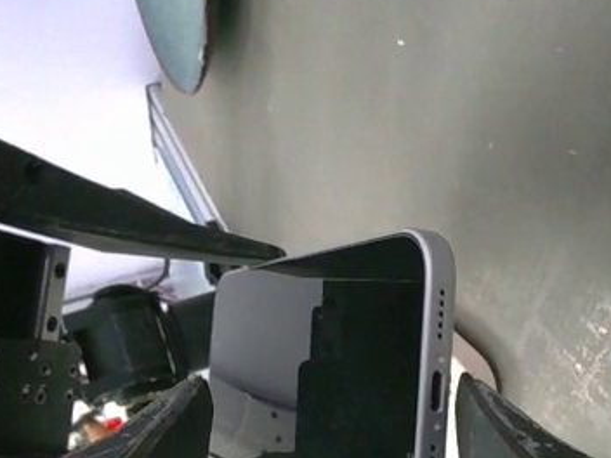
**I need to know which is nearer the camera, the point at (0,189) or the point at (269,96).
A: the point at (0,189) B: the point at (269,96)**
A

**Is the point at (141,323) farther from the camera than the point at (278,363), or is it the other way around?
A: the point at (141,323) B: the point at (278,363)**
A

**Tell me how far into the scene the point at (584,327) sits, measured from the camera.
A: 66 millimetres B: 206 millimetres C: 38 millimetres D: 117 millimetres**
B

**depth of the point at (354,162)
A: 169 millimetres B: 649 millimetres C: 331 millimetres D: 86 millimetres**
C

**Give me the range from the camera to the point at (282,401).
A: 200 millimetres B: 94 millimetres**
A

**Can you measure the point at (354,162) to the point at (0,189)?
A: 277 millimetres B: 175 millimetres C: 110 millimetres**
B

